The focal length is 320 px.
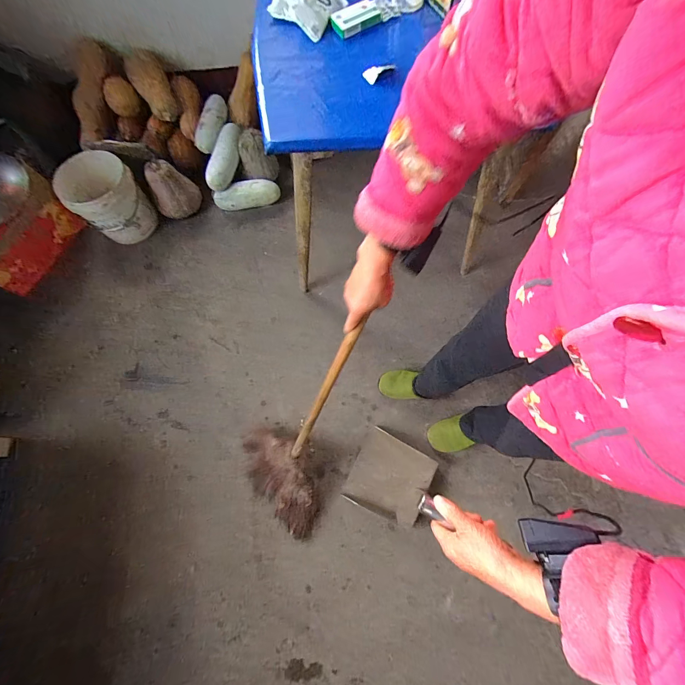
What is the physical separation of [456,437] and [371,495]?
1.196 ft

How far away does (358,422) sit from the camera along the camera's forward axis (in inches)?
48.29

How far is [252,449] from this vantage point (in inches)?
47.01

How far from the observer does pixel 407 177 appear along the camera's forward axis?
0.347 metres

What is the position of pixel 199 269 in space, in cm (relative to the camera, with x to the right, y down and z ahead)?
(-66.4, -33.9, 148.9)

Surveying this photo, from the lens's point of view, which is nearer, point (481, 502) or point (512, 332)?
point (512, 332)

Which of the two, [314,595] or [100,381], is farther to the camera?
[100,381]

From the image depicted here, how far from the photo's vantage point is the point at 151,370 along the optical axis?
4.348 ft

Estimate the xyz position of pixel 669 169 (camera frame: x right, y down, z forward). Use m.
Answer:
(0.159, -0.084, 0.157)

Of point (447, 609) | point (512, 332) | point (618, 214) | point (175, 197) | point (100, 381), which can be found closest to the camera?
point (618, 214)

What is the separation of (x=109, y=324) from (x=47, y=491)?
65.9 cm

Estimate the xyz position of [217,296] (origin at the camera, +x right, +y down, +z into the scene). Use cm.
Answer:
(-56.4, -20.9, 145.4)

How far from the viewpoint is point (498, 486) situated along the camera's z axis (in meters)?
1.142

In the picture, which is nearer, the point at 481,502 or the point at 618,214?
the point at 618,214

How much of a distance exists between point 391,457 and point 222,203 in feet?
4.523

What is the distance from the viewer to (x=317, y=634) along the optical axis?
1029mm

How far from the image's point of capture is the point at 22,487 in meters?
1.152

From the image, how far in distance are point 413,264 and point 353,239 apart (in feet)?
3.340

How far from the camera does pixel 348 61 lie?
34.46 inches

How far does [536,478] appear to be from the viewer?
1150 mm

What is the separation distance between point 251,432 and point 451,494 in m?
0.751

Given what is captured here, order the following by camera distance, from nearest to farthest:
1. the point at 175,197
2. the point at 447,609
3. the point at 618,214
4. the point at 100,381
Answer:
the point at 618,214 < the point at 447,609 < the point at 100,381 < the point at 175,197

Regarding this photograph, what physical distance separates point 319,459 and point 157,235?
1299mm
